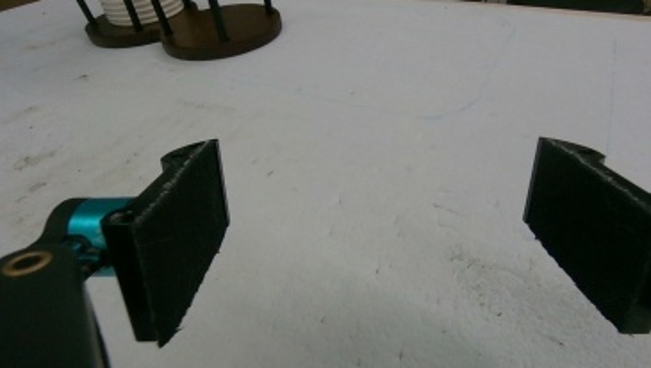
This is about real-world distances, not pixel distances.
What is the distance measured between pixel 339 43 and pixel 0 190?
24.3 centimetres

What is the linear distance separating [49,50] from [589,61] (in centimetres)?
46.1

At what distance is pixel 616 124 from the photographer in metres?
0.200

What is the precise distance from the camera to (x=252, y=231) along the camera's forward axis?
174 millimetres

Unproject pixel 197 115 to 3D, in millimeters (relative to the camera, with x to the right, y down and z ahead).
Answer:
(-83, -45, 256)

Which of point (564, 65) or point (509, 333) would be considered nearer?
point (509, 333)

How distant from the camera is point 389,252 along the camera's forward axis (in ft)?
0.512

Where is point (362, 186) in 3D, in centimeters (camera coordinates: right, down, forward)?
(1.8, 0.1, 18.7)

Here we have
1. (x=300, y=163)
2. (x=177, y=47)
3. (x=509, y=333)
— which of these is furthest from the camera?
(x=177, y=47)

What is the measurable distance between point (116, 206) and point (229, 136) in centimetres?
15.6

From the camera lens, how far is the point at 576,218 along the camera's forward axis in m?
0.084

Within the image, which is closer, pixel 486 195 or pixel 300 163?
pixel 486 195

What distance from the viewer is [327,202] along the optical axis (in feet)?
0.596

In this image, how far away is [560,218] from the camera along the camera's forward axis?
0.090m

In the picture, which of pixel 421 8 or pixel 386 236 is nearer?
pixel 386 236

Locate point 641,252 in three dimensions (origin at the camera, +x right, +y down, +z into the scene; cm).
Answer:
(5.7, 1.2, 6.7)

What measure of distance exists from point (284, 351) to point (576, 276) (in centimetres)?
9.2

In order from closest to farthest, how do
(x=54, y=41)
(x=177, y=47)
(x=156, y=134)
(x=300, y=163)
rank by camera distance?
(x=300, y=163) < (x=156, y=134) < (x=177, y=47) < (x=54, y=41)

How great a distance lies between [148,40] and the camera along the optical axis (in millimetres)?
362

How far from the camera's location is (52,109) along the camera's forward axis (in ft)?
0.932

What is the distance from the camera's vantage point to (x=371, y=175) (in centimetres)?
19.2

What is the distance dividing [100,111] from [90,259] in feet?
0.772

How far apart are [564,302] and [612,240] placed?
0.070 meters
